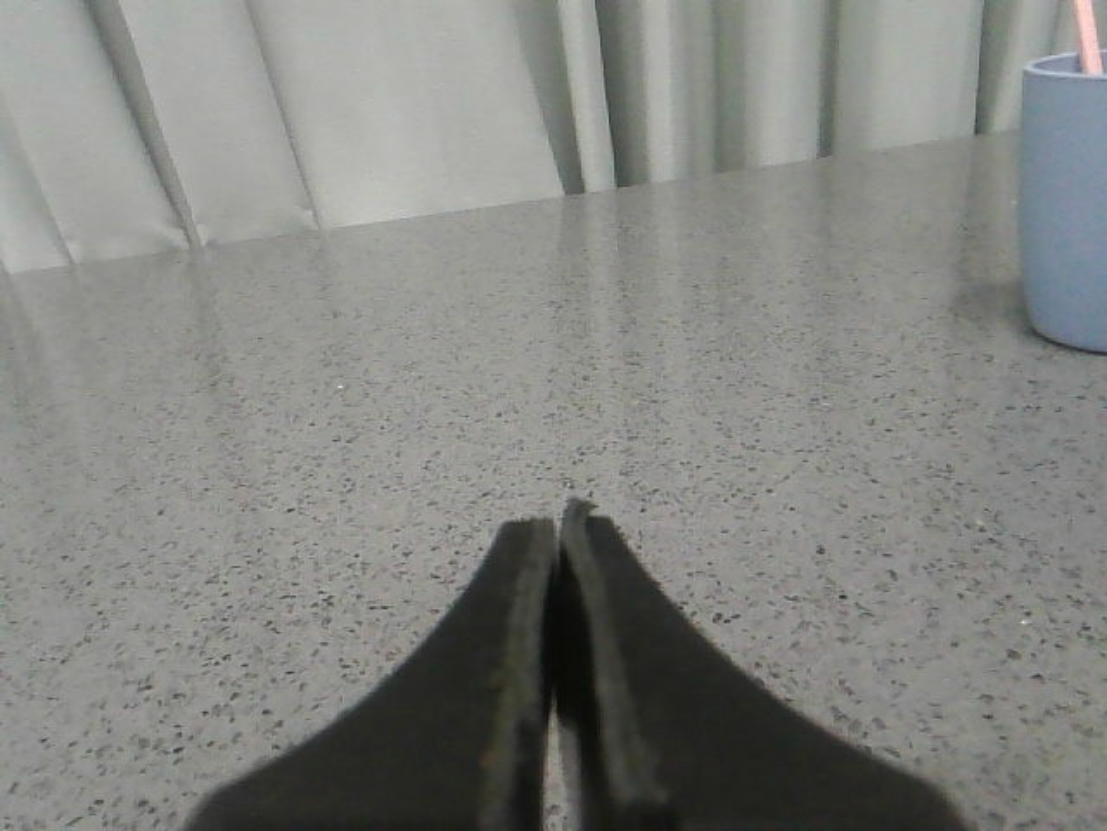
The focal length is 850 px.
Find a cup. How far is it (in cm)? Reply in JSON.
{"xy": [1068, 198], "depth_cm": 31.2}
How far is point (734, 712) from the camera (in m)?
0.070
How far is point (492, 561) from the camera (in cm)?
10.4
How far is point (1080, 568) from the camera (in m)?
0.224
